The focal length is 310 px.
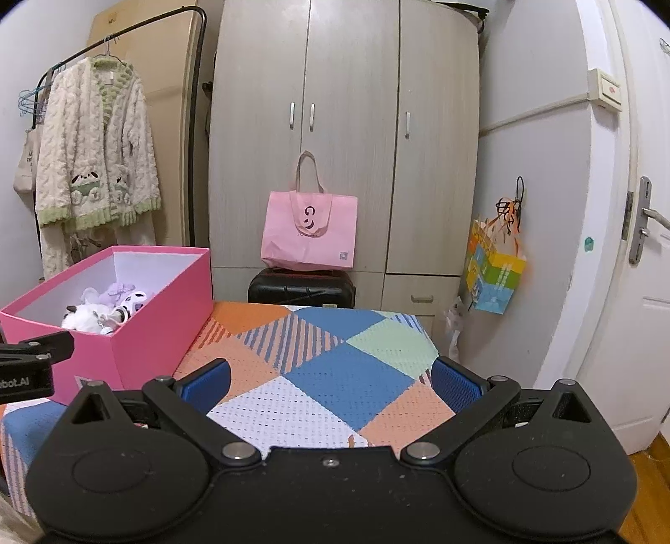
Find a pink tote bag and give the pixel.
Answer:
(310,234)

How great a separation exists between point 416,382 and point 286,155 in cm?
96.8

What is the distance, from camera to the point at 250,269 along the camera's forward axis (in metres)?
1.219

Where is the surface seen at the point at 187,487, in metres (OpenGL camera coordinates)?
(-0.024, -0.034, -0.042)

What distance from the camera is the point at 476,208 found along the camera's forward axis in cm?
116.8

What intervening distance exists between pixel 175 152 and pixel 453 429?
141.6 centimetres

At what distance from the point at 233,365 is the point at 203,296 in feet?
0.446

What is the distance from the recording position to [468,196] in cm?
114.6

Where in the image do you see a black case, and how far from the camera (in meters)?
(301, 289), 1.024 meters

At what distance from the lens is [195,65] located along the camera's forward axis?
1023 millimetres

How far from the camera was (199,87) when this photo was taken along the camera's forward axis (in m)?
1.115

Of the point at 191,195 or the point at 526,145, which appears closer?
the point at 526,145

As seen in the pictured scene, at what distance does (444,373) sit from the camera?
0.116 metres

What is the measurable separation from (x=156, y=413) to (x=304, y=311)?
0.467 meters

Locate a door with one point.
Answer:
(645, 251)

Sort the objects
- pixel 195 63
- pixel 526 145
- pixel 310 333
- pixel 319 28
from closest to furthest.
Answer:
pixel 310 333
pixel 526 145
pixel 319 28
pixel 195 63

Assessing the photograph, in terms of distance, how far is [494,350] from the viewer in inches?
37.56

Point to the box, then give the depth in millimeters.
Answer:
(138, 331), 259 millimeters

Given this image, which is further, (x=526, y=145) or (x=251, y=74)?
(x=251, y=74)

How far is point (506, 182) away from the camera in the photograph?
36.13 inches

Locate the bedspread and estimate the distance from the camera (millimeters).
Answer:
(335, 368), 391 millimeters

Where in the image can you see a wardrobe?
[343, 126]

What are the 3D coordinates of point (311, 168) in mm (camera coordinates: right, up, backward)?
(-71, 453, -1087)
